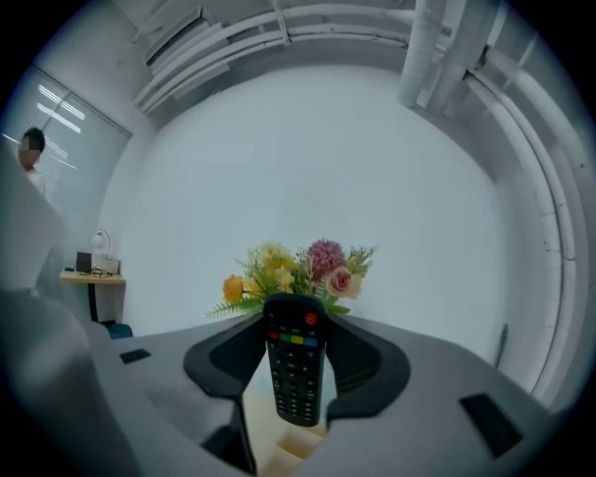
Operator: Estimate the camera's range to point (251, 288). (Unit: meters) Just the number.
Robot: 0.218
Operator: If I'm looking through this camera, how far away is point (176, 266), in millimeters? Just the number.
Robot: 584
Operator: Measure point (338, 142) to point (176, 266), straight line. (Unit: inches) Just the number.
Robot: 38.3
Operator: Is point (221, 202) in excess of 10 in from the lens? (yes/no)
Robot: yes
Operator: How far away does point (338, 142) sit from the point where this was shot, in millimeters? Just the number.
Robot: 517
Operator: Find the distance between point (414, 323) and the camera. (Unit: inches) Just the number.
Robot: 13.8
